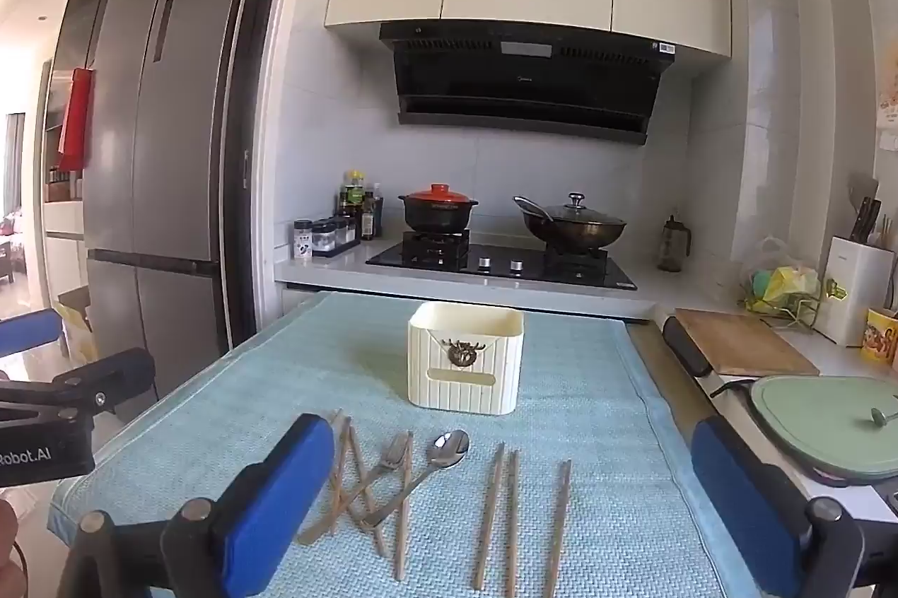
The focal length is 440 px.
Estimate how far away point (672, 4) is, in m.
1.01
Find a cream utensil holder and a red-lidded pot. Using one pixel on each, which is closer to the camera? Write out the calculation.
Cream utensil holder: pixel (464, 352), depth ≈ 57.6 cm
Red-lidded pot: pixel (440, 208), depth ≈ 124.4 cm
Compare the depths: 57.6 < 124.4
Answer: cream utensil holder
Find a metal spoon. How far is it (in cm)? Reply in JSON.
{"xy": [448, 451], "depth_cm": 48.9}
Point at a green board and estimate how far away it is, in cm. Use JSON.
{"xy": [821, 415], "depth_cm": 47.7}
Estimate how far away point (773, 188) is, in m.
1.02
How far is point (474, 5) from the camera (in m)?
1.05
